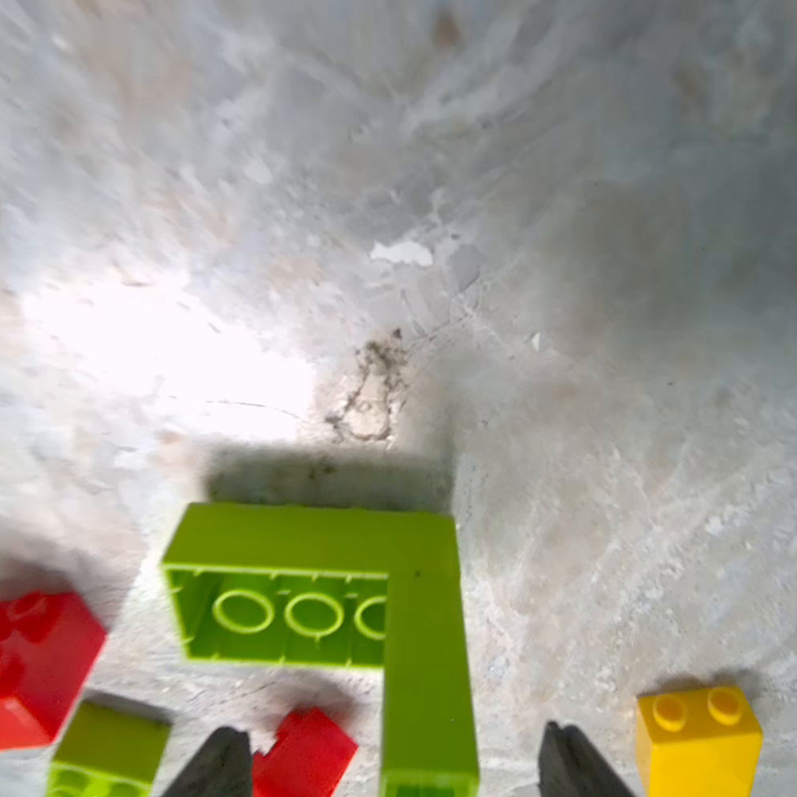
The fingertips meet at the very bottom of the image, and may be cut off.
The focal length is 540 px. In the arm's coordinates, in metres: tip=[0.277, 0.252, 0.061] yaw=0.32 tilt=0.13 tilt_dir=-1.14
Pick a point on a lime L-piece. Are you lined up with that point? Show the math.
Lime L-piece: at (422, 638)
Where the gripper would land: (390, 755)
Gap right in the image ≈ 0.006 m
Gap up in the image ≈ 0.011 m
Image right, in the arm's axes = (cos(yaw), sin(yaw)) = (cos(0.32), sin(0.32)) = (0.949, 0.315)
Image up, in the arm's axes = (-sin(yaw), cos(yaw)) = (-0.315, 0.949)
Move = gap right × image right + gap up × image up = 0.006 × (0.949, 0.315) + 0.011 × (-0.315, 0.949) = (0.002, 0.012) m
Target = tip + move = (0.277, 0.252) + (0.002, 0.012) = (0.279, 0.264) m
Length of the move = √(0.002² + 0.012²) = 0.012 m
Lined up (within 0.02 m)? 0.012 < 0.02, so yes
